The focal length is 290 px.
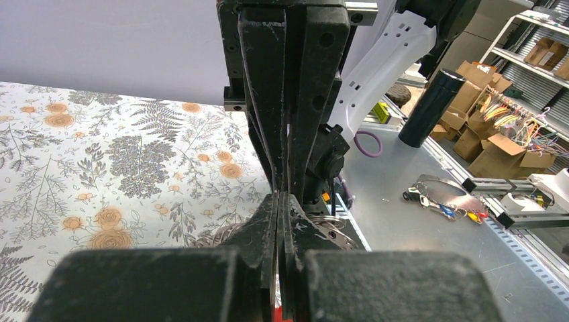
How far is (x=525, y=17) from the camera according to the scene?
3325 mm

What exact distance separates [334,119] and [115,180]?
1.095ft

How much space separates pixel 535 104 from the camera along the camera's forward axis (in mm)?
3276

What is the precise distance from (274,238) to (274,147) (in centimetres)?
8.2

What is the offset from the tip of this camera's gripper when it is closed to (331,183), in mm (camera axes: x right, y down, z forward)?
(76, 13, 317)

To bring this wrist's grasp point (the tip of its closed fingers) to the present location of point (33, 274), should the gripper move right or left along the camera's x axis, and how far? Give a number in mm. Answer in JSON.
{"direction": "left", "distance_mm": 263}

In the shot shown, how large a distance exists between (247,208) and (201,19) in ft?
1.312

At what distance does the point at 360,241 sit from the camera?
1.539ft

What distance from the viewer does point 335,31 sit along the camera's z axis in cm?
13.1

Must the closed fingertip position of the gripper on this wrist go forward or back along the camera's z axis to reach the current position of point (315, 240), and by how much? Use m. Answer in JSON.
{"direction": "back", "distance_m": 0.064}

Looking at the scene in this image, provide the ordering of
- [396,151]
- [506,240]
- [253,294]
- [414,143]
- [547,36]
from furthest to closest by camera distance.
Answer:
[547,36] > [414,143] > [396,151] > [506,240] > [253,294]

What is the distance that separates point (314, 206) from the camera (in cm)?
48.5

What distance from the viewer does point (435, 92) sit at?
2.382ft

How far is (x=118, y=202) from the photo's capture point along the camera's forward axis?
0.397 meters

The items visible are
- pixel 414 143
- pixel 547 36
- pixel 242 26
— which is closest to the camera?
pixel 242 26

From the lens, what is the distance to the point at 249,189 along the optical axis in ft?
1.621

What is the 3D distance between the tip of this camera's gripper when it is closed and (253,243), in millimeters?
68

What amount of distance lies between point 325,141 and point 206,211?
0.667 feet

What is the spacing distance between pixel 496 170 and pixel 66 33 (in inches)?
117.45

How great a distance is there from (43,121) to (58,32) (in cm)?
17.5

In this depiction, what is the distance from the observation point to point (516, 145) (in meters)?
2.403

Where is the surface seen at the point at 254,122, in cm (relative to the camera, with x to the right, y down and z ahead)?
(-2.1, -2.8, 19.6)

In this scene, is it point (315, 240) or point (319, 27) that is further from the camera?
point (319, 27)

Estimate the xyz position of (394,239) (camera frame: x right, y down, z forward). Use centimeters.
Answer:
(18.8, 13.1, 49.7)

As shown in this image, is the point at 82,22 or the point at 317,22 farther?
the point at 82,22

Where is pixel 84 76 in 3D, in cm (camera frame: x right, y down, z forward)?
(-40.9, -17.9, 58.0)
